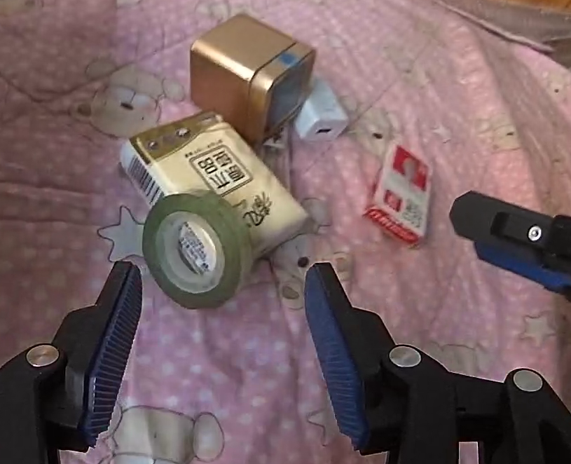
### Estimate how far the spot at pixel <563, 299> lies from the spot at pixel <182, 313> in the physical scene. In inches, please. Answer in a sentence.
From the spot at pixel <182, 313> to the spot at pixel <563, 299> it is 12.8 in.

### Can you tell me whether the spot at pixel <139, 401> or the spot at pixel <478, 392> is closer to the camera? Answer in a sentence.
Of the spot at pixel <139, 401> and the spot at pixel <478, 392>, the lower depth value goes to the spot at pixel <478, 392>.

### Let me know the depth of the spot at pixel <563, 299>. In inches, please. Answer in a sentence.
Relative to the camera, the spot at pixel <563, 299> sits at a depth of 12.7 in.

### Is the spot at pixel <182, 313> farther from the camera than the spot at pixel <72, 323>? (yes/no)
yes

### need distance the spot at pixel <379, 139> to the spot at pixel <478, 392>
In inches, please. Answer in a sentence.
The direct distance between the spot at pixel <379, 139> and the spot at pixel <478, 392> works out to 9.7 in.

